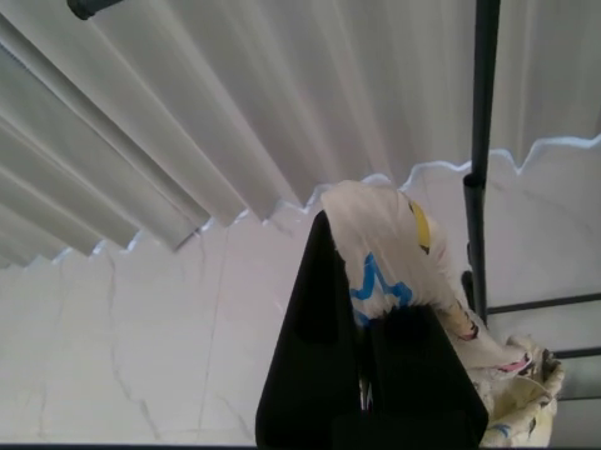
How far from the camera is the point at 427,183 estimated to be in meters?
1.457

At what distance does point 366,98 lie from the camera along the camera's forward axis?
1.183 m

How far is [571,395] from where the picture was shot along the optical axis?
3.186ft

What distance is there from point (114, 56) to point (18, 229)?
1.069 metres

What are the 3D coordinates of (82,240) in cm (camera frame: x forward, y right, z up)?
(179.9, -95.6, -7.0)

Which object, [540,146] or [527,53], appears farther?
[540,146]

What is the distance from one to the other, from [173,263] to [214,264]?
0.192 m

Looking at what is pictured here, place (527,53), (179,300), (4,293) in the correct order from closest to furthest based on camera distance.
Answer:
(527,53)
(179,300)
(4,293)

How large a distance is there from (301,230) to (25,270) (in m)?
1.367

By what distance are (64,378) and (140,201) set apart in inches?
28.66

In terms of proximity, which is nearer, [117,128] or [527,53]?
[527,53]

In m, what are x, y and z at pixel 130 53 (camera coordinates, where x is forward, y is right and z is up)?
(1.044, -0.432, 0.440)

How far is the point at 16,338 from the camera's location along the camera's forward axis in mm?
1725

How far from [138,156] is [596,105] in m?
1.444

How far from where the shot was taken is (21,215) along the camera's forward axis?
5.315 ft

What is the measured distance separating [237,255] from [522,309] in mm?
983

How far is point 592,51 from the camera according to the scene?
40.81 inches

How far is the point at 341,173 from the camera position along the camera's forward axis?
147.8 cm

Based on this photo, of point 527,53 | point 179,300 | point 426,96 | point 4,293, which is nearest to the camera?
point 527,53

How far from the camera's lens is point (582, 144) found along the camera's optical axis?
130.9 cm

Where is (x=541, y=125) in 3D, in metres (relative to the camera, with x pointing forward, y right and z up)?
(1.274, 0.774, 0.319)

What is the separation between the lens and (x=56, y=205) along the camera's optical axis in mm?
1558
